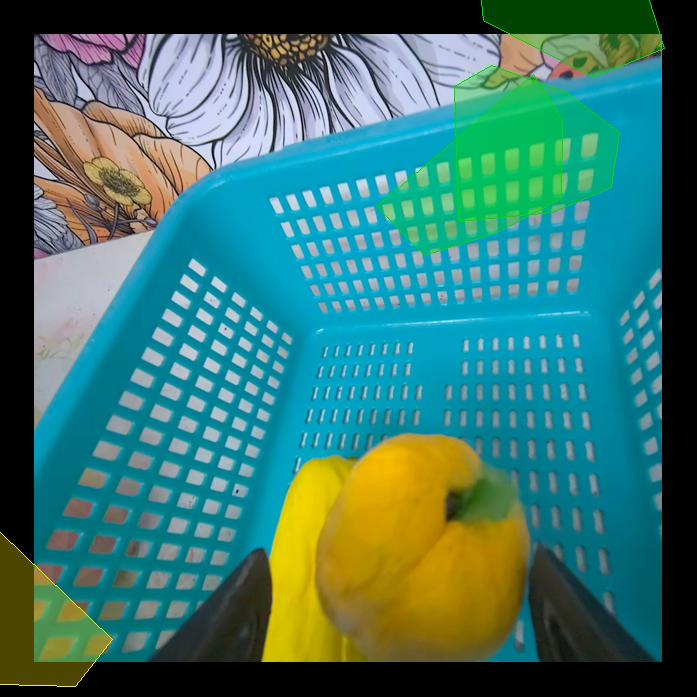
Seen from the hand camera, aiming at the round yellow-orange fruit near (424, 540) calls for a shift up.
